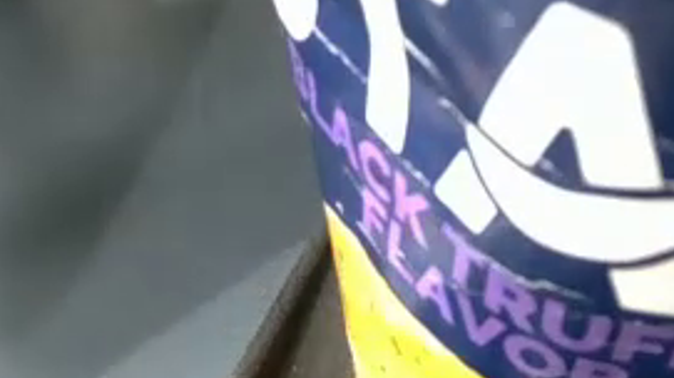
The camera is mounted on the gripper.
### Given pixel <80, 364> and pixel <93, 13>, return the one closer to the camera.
Pixel <80, 364>.

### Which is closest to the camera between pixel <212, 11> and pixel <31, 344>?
Pixel <31, 344>.

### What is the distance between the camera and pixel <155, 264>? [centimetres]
21.3 cm.

